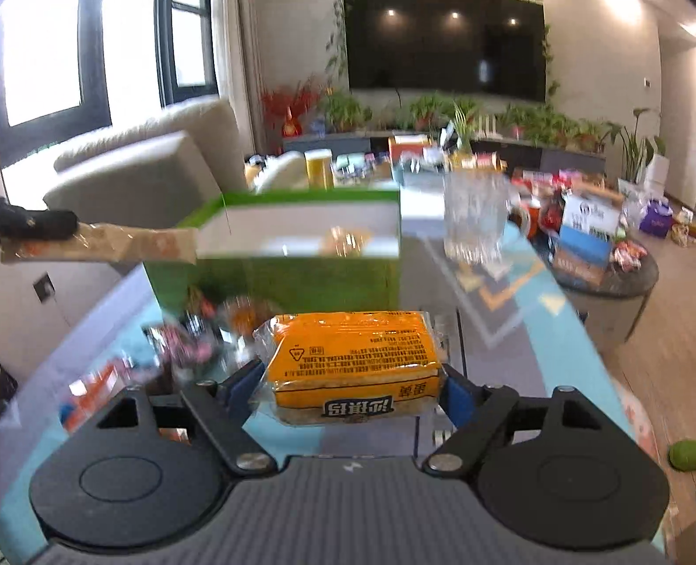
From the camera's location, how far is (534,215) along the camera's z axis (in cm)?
81.8

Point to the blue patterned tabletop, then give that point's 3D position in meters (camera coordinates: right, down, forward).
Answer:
[514,304], at (0.173, 0.022, 0.309)

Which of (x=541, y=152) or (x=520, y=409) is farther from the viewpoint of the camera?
(x=541, y=152)

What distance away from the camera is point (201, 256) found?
29.5 cm

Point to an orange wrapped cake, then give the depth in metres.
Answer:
(353, 359), 0.113 metres

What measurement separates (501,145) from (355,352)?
2594 millimetres

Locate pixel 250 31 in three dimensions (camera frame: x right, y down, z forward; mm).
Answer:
(-758, -1951, 1906)

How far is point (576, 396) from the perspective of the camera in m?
0.072

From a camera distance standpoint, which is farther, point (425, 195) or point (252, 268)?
point (425, 195)

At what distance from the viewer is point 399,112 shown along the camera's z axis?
228.3 centimetres

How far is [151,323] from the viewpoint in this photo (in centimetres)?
31.9

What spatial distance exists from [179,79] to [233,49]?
49.9 centimetres

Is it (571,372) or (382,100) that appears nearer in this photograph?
(571,372)

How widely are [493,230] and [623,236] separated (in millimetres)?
804

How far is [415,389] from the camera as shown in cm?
11.0

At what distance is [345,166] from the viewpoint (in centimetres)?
111.9

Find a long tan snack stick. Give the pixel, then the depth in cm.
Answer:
[126, 245], 18.4 cm

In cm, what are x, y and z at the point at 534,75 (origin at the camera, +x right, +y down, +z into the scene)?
(147.7, -166.4, 190.9)

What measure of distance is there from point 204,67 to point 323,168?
1.831 m

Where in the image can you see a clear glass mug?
[476,218]

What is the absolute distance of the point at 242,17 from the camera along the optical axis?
1.809 meters
